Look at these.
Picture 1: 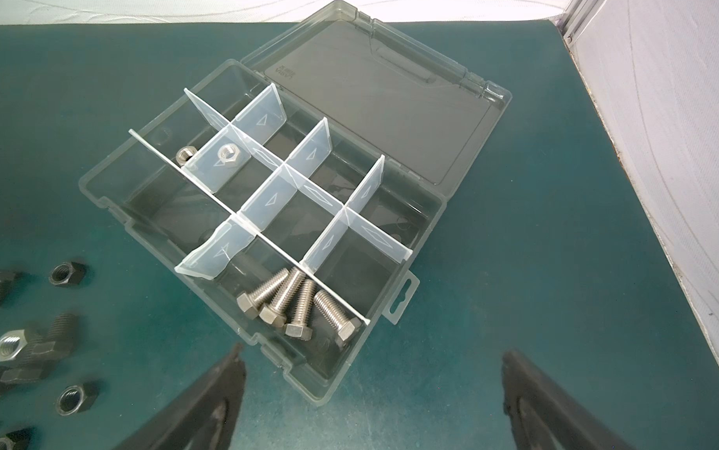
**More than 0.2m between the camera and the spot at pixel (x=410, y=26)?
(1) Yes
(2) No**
(1)

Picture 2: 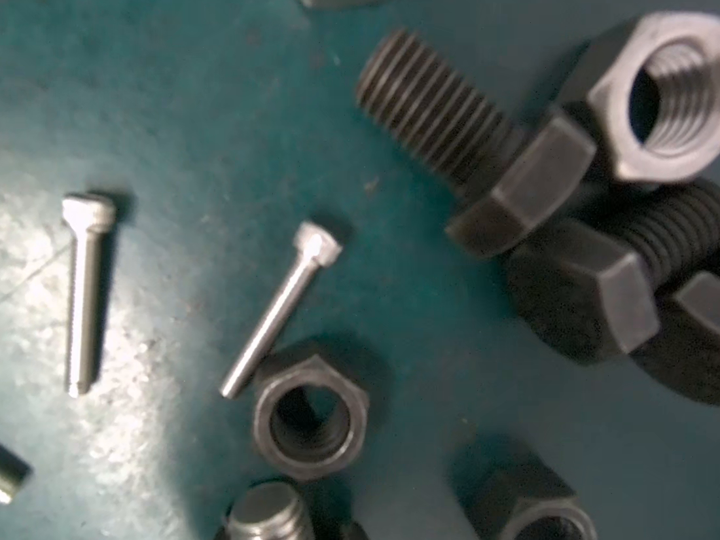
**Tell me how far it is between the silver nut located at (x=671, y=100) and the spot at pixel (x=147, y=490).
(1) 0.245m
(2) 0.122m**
(2)

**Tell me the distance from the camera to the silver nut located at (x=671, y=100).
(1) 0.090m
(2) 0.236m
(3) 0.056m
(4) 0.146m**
(1)

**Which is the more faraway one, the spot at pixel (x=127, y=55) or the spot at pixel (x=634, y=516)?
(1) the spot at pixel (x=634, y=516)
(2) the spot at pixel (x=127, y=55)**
(1)

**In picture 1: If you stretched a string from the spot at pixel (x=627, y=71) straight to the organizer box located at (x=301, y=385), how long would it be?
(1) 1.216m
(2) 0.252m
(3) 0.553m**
(3)

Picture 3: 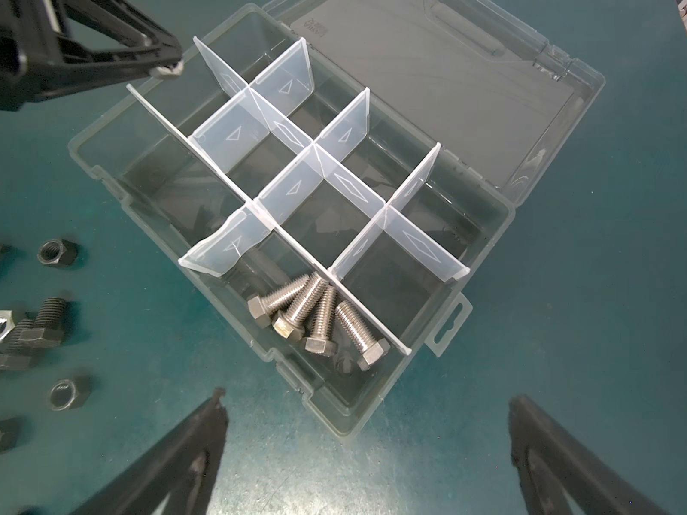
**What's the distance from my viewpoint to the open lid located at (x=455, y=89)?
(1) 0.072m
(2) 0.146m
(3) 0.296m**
(3)

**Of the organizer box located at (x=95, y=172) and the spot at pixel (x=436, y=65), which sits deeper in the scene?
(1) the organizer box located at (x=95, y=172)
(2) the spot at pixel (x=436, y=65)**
(2)

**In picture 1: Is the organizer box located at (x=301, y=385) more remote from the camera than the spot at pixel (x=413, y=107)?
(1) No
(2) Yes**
(1)

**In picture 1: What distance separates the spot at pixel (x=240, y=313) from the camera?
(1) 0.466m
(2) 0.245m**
(2)

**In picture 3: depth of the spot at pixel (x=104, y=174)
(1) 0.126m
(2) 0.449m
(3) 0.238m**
(3)

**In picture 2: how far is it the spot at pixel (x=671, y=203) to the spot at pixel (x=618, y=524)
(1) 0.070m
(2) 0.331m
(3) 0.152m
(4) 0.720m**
(1)

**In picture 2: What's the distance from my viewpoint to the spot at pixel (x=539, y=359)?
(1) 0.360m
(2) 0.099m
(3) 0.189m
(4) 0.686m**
(2)

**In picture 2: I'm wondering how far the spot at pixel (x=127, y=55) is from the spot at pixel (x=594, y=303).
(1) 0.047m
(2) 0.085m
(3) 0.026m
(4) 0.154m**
(2)

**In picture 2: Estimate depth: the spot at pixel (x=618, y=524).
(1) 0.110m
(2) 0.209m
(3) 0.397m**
(1)

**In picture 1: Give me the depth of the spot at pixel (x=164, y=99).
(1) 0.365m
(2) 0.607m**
(1)

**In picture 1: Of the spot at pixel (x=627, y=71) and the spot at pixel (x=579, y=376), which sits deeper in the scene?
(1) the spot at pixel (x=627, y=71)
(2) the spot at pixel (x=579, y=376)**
(1)

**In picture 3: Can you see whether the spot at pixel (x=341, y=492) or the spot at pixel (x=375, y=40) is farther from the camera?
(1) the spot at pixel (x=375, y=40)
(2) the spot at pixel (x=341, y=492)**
(1)

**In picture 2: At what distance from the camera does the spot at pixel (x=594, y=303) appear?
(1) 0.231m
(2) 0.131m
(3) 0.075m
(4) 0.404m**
(3)

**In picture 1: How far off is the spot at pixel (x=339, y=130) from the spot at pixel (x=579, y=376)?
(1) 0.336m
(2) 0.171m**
(1)

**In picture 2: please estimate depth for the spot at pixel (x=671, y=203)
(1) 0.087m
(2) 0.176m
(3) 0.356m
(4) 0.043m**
(1)

